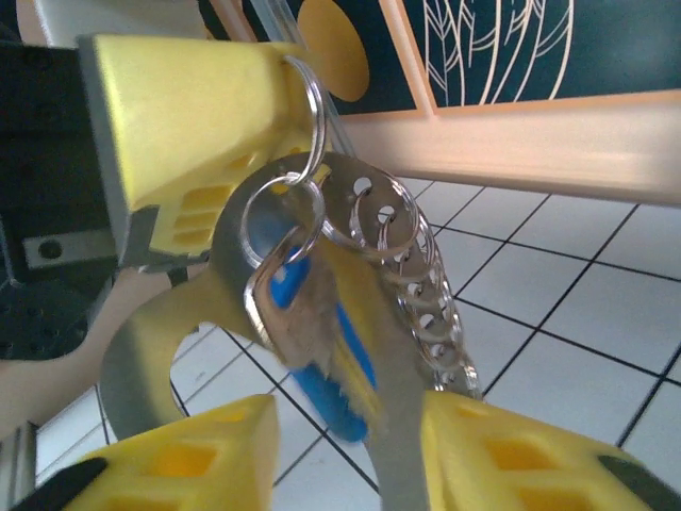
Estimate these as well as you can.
Determine whether pixel (25, 350) is positioned farther from the camera than pixel (136, 474).
Yes.
Please estimate how far pixel (560, 396) lies from pixel (608, 48). (Unit: cm)
33.5
Check which of pixel (492, 409) and pixel (608, 48) is farther from the camera.
pixel (608, 48)
Distance of pixel (469, 152) from the lens, in cm?
62.8
Distance of pixel (560, 396) from the lens, in cm?
33.1
What's the distance from my viewpoint to pixel (321, 438), in cm?
40.0
Give me the direct distance from pixel (469, 152) to pixel (25, 350). (Unit: cm)
58.5
